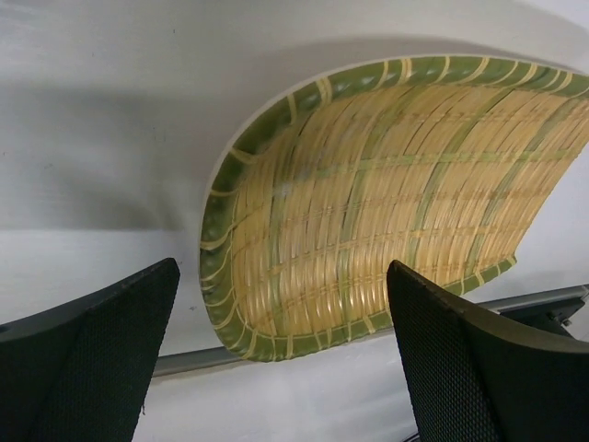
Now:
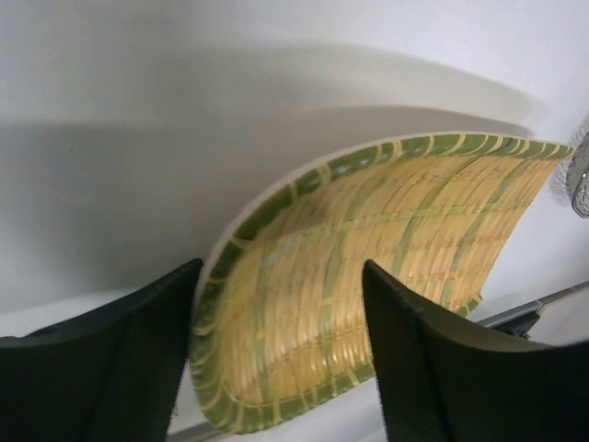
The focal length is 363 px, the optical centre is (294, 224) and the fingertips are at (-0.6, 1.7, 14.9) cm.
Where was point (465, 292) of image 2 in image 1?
[496, 250]
